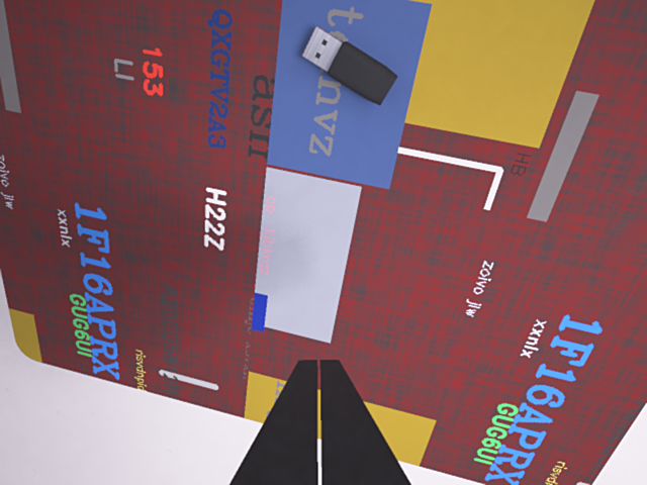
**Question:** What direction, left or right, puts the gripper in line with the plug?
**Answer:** right

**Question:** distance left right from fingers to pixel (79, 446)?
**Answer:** left by 17.7 cm

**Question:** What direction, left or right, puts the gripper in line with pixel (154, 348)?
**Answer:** left

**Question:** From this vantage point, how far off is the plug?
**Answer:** 16.5 cm

